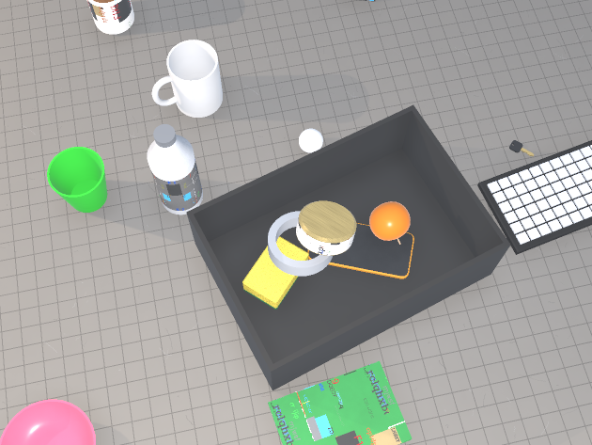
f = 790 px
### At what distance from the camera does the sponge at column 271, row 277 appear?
It's roughly 1179 millimeters from the lens.

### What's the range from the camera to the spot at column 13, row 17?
Close to 1415 millimeters.

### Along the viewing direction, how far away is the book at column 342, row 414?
Looks like 1127 millimeters.

